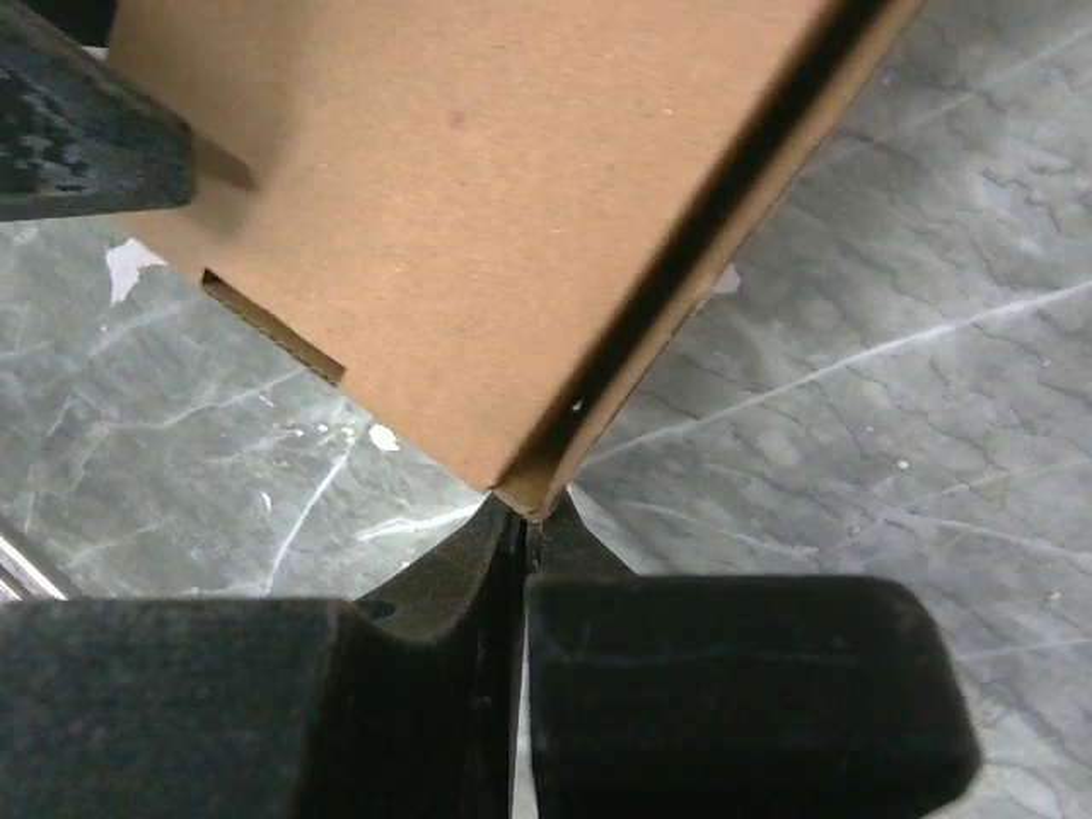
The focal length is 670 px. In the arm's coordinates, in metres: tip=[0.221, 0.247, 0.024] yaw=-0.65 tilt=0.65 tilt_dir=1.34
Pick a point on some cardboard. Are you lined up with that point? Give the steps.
Cardboard: at (471, 203)
Going straight down, the gripper lands at: (564, 456)
Gap right in the image ≈ 0.002 m
Gap up in the image ≈ 0.060 m
Image right, in the arm's axes = (cos(yaw), sin(yaw)) = (cos(-0.65), sin(-0.65)) = (0.796, -0.605)
Image up, in the arm's axes = (-sin(yaw), cos(yaw)) = (0.605, 0.796)
Move = gap right · image right + gap up · image up = 0.002 · (0.796, -0.605) + 0.060 · (0.605, 0.796) = (0.038, 0.047) m
Goal = tip + move = (0.221, 0.247) + (0.038, 0.047) = (0.259, 0.294) m
Distance to move = √(0.038² + 0.047²) = 0.060 m
Lined up (within 0.02 m)? 0.060 ≥ 0.02, so no
